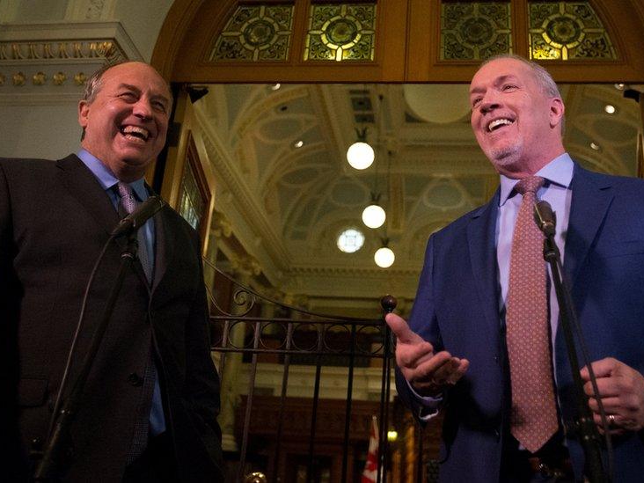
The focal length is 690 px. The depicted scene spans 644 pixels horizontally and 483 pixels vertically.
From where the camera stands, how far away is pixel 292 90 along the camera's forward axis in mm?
11924

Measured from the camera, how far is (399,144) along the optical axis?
15.0 m

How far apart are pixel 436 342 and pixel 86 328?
0.98 m

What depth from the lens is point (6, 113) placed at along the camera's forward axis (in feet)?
13.6

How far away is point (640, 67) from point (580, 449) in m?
3.65

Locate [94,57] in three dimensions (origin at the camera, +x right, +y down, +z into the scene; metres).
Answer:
(-1.35, -1.09, 4.15)

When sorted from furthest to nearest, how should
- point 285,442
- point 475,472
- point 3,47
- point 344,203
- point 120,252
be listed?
1. point 344,203
2. point 285,442
3. point 3,47
4. point 120,252
5. point 475,472

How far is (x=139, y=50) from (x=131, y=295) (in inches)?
122

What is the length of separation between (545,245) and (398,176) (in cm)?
1515

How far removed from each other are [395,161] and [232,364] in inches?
234

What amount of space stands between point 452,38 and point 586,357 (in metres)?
3.78

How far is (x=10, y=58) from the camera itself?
4234mm

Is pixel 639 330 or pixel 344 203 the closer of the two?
pixel 639 330

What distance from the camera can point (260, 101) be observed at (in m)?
11.9

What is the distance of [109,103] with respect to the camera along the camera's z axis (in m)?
2.18

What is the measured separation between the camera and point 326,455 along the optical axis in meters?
11.6

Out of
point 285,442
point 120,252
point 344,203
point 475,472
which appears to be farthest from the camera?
point 344,203

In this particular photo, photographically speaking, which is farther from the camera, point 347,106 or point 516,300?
point 347,106

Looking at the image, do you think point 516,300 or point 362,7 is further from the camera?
point 362,7

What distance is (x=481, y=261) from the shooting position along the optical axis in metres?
1.87

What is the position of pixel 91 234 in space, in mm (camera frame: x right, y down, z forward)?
(-614, -19, 1861)

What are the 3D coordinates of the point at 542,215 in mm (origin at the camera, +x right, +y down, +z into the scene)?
(471, -55, 1452)

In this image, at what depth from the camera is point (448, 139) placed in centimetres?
1488
